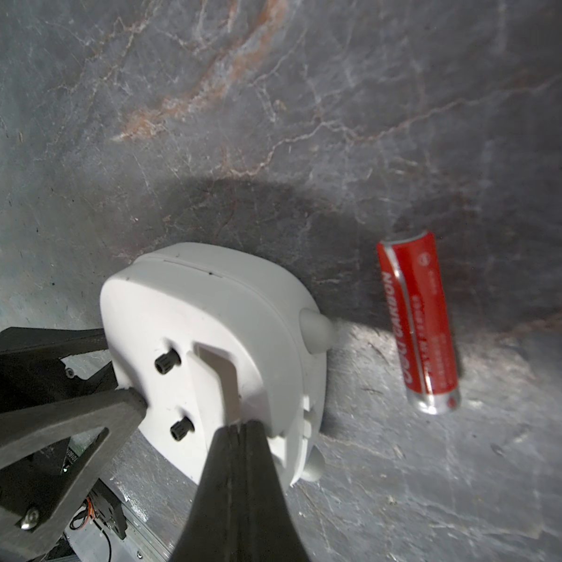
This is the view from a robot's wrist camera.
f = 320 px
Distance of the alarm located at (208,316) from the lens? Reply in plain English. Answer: The alarm located at (208,316) sits 9.6 centimetres from the camera.
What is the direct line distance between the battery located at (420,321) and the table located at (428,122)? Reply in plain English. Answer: A straight line from the battery located at (420,321) to the table located at (428,122) would be 4.7 centimetres long.
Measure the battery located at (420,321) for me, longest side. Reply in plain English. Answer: Based on the photo, the length of the battery located at (420,321) is estimated at 4.7 centimetres.
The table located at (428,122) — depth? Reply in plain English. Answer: The estimated depth of the table located at (428,122) from the camera is 7.7 centimetres.
